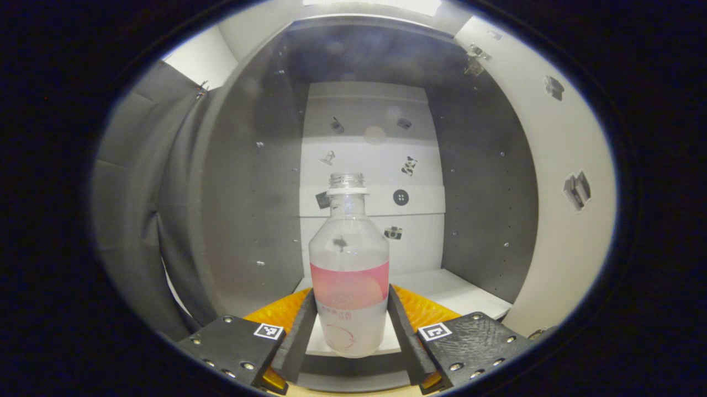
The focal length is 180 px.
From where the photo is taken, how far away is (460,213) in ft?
1.099

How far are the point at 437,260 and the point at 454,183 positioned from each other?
22.7cm

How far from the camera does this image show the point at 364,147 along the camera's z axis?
414mm

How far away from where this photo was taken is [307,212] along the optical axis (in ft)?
1.303

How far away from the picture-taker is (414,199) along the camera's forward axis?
407 millimetres

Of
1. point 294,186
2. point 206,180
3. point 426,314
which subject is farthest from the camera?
point 294,186

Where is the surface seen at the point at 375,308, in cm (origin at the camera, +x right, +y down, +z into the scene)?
(1.6, 8.6, 10.3)

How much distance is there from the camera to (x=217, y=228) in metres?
0.117

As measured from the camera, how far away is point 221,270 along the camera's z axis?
4.41 inches

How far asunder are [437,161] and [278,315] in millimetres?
476

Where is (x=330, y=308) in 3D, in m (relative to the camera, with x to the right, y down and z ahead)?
(-0.016, 0.085, 0.101)

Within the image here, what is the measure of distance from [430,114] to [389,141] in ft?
0.610

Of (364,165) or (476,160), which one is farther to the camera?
(364,165)

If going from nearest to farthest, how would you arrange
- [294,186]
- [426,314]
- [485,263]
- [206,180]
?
[426,314] → [206,180] → [485,263] → [294,186]

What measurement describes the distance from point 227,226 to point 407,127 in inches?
18.39

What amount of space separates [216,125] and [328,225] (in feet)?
0.448

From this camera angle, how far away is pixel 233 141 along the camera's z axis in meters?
0.135

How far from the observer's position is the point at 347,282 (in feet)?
0.320

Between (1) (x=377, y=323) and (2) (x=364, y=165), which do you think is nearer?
(1) (x=377, y=323)

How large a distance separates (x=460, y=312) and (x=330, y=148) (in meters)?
0.468

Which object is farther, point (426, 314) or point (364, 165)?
point (364, 165)

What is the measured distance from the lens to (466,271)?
0.951ft

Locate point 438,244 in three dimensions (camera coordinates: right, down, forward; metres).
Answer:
(0.220, 0.125, 0.402)
